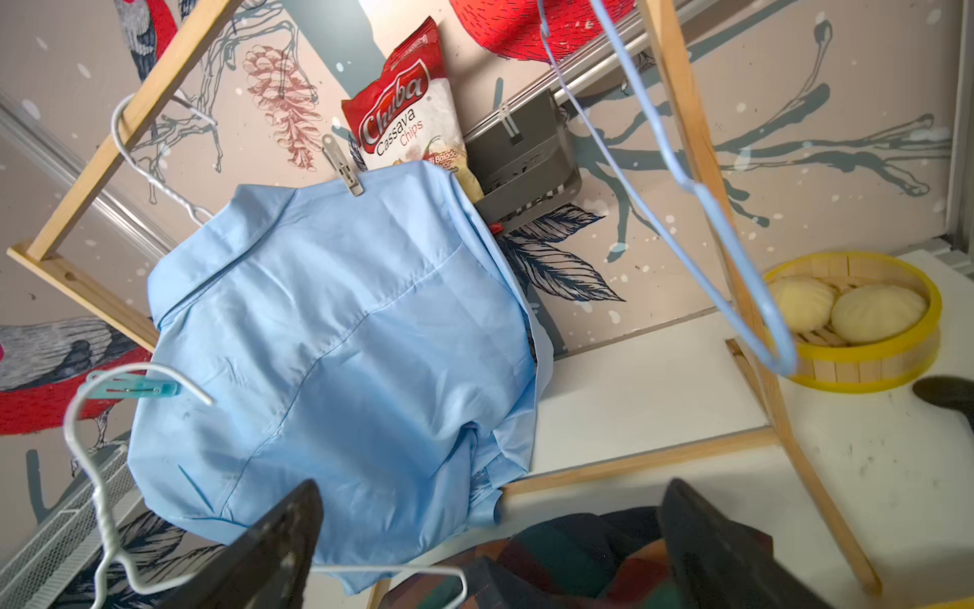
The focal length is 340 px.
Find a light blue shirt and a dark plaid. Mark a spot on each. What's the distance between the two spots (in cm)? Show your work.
Light blue shirt: at (343, 311), depth ≈ 35.5 cm
Dark plaid: at (590, 561), depth ≈ 29.2 cm
Difference across the image ≈ 30.9 cm
Depth difference = 35.5 - 29.2 = 6.3 cm
Distance = sqrt(difference across the image^2 + depth difference^2) = sqrt(30.9^2 + 6.3^2) = 31.5 cm
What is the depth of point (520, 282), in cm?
66.7
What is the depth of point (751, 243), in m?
0.545
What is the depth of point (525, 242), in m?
0.619
